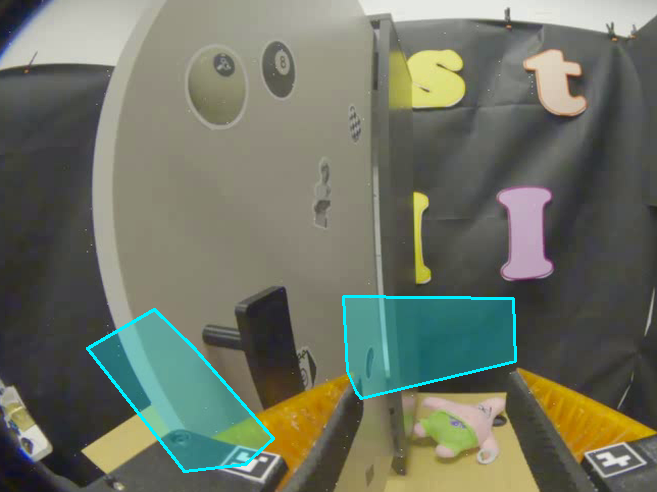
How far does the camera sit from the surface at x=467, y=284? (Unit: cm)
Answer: 94.2 centimeters
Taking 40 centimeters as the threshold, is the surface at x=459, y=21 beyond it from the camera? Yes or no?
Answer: yes
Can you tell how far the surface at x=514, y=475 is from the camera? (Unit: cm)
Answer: 44.5 centimeters
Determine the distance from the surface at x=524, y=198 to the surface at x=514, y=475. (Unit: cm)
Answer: 85.3 centimeters
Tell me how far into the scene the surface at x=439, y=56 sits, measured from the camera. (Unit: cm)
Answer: 84.6 centimeters
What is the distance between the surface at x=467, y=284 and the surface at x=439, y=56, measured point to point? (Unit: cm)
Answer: 86.1 centimeters
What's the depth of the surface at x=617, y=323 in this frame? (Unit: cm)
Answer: 70.8 centimeters
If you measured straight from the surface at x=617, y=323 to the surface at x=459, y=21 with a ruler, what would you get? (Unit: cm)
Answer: 129.1 centimeters
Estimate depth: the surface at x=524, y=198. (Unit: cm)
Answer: 81.6 centimeters
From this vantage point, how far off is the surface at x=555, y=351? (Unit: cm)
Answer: 83.3 centimeters
